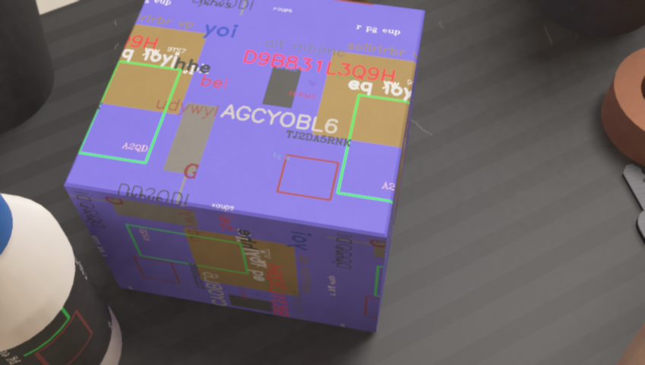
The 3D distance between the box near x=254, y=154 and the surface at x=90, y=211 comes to 56 mm.
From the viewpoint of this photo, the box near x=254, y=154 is 240 mm away.
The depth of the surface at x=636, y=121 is 313 mm.
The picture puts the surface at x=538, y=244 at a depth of 305 mm.
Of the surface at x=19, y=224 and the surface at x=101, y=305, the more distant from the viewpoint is the surface at x=101, y=305.
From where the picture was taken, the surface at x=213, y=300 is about 290 mm away.
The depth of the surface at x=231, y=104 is 251 mm.
